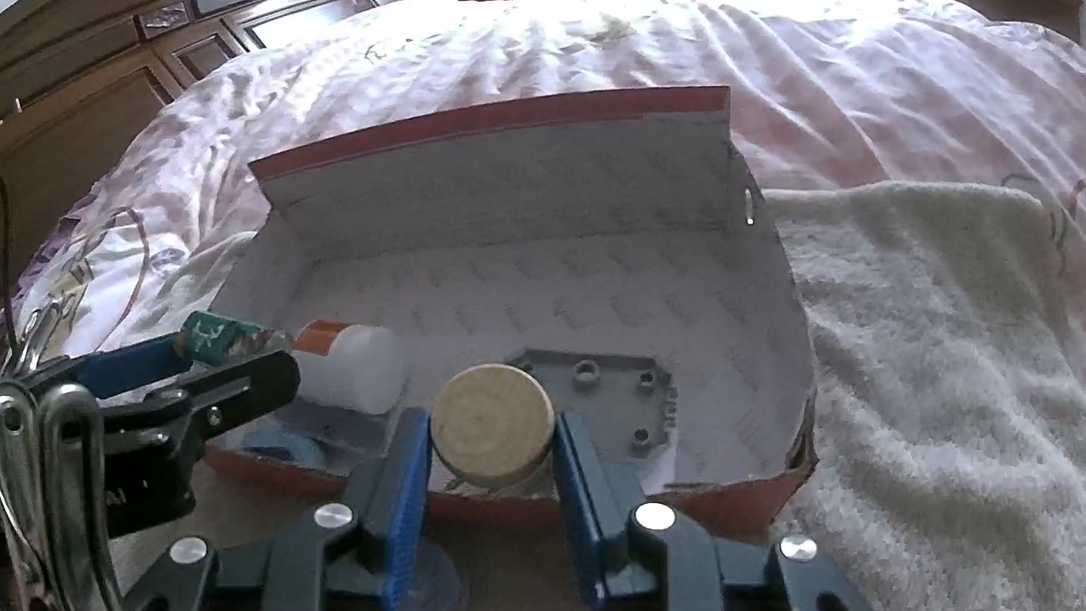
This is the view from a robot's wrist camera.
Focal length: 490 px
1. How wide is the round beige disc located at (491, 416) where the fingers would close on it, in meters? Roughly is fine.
0.03 m
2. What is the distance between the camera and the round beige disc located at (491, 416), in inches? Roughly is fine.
5 in
